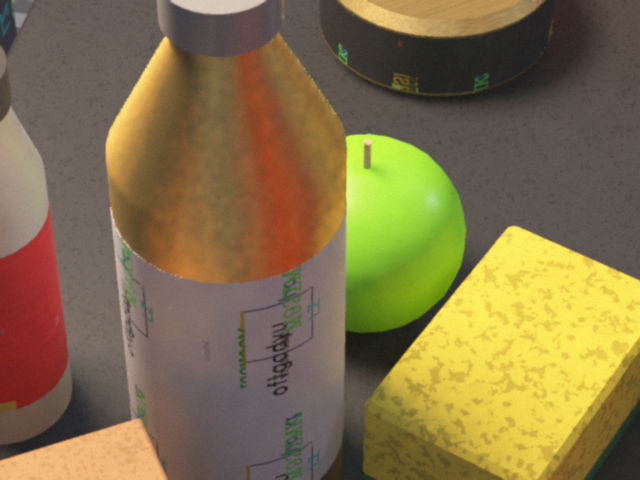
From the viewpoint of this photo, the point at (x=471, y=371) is 58.5 cm away.
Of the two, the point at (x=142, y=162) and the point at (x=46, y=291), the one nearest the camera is the point at (x=142, y=162).
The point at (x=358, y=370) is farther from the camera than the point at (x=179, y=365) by 9.7 cm.
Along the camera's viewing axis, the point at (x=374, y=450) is 58.8 cm out.
